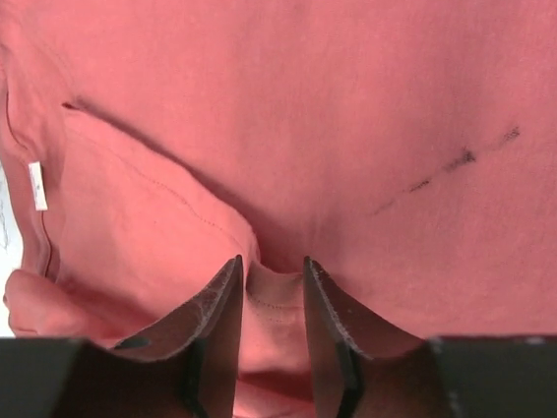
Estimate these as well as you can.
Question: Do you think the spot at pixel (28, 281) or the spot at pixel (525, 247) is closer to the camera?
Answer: The spot at pixel (525, 247) is nearer the lens.

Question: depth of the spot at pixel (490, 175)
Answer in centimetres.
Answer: It's about 11.9 centimetres away.

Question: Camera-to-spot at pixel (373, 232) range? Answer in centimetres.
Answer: The depth is 14.2 centimetres.

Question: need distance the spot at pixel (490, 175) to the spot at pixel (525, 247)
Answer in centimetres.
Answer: 2.5 centimetres

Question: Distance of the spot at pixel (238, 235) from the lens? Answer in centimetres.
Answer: The depth is 16.4 centimetres.

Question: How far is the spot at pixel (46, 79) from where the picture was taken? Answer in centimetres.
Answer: Estimated at 20.2 centimetres.

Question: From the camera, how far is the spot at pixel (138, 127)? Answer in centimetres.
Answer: I'd estimate 18.2 centimetres.

